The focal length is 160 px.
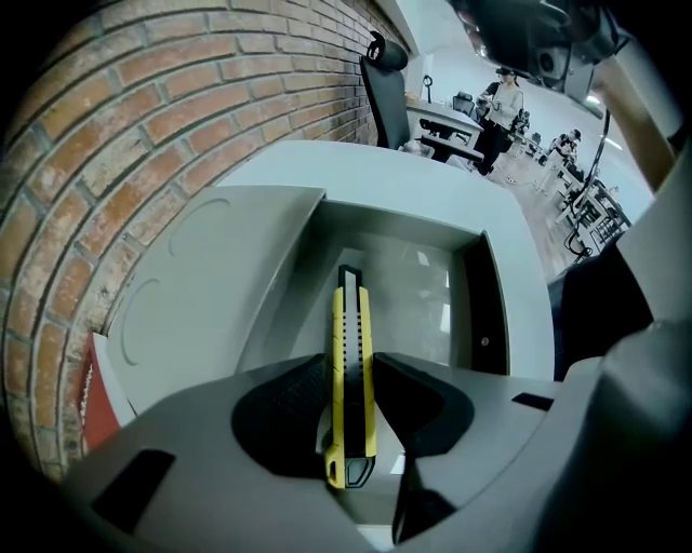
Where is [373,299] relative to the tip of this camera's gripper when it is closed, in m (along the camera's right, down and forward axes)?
(0.014, -0.034, 0.024)

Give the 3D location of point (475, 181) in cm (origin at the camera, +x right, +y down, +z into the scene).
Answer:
(25.4, -18.7, 24.6)

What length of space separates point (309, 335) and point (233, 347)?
0.06 metres

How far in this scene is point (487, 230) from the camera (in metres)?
0.18

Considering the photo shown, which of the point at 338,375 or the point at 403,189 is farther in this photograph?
the point at 403,189

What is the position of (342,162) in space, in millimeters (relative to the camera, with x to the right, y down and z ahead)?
(-8, -209, 263)

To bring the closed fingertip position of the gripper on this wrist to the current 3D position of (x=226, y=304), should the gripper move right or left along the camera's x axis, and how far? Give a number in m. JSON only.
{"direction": "left", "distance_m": 0.083}

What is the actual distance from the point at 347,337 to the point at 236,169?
41.7 cm

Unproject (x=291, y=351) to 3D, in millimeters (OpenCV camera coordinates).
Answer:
(-41, 57, 112)

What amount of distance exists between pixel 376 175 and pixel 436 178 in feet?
0.35

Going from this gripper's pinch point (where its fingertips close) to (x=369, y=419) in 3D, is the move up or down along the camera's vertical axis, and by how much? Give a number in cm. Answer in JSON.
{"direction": "down", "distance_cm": 3.5}

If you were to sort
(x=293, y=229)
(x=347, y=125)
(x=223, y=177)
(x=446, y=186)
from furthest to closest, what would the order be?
(x=347, y=125), (x=223, y=177), (x=446, y=186), (x=293, y=229)

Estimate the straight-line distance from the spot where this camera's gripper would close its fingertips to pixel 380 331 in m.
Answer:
0.02

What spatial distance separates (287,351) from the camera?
0.11 metres

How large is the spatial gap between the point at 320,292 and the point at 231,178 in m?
0.33

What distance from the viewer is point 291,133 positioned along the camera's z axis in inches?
14.82

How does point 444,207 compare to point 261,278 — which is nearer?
point 261,278

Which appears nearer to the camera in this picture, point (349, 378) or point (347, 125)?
point (349, 378)

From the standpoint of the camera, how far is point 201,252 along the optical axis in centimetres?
10.9

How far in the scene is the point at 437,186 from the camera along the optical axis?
0.23 meters

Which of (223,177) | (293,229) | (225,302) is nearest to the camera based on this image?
(225,302)

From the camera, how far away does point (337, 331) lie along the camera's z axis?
0.10m

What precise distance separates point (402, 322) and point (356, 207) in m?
0.11

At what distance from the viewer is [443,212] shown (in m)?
0.19

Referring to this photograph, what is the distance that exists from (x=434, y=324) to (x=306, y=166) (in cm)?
31.4

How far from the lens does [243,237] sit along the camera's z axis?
0.372 ft

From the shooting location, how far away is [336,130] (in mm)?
569
